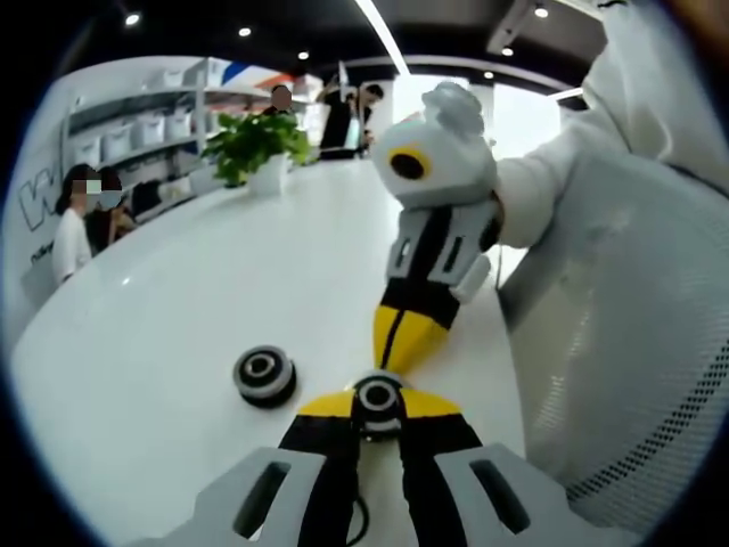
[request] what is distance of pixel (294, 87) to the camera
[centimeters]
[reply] 301.6 centimeters
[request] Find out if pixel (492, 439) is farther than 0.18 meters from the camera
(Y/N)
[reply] N
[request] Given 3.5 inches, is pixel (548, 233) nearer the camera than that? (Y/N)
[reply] N
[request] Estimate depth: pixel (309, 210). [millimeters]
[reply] 499 millimeters
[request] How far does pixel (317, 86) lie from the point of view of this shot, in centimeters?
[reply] 352.8 centimeters
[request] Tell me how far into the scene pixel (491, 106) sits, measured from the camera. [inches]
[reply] 136.5 inches
